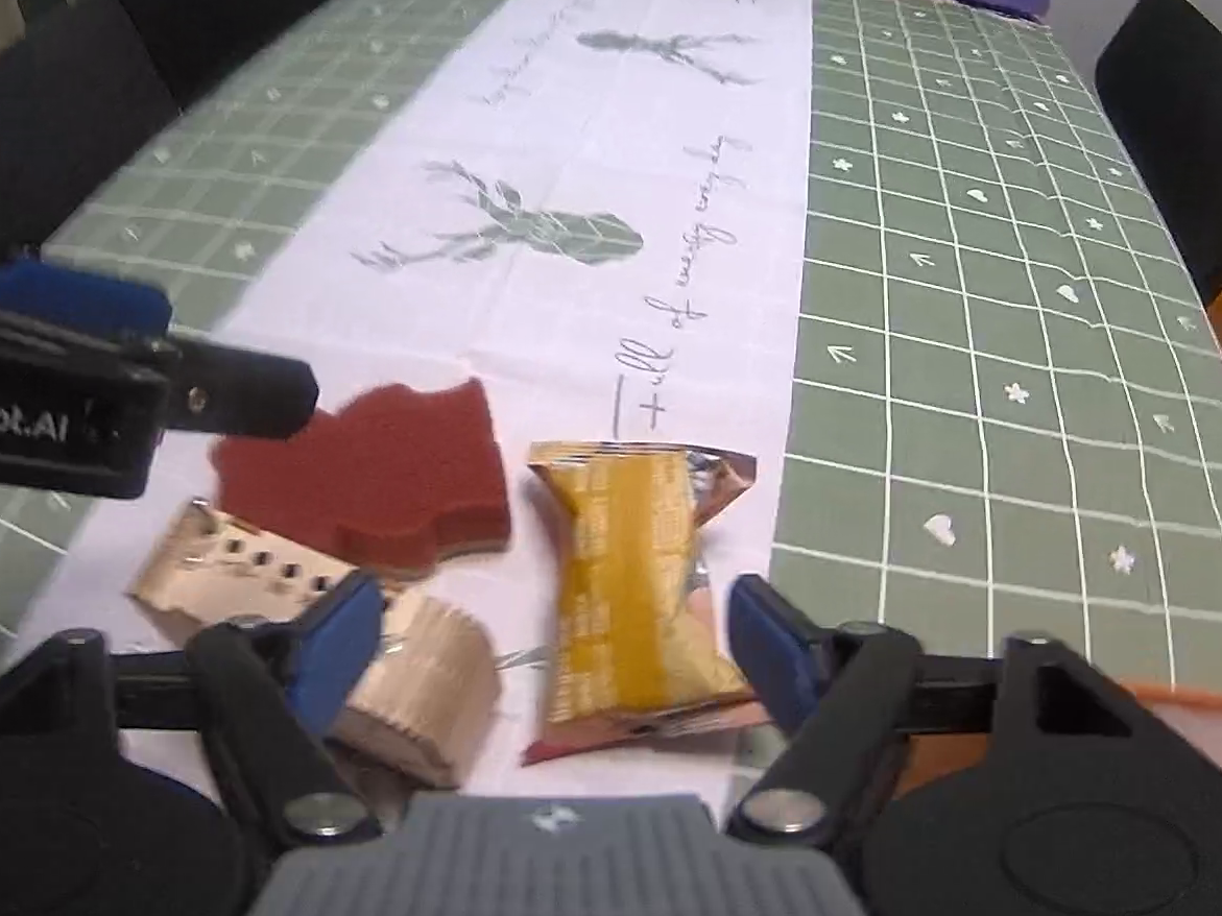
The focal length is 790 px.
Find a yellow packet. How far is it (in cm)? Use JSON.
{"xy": [641, 666], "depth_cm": 23.1}
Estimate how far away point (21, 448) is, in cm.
8.8
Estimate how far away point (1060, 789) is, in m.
0.05
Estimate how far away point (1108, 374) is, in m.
0.36
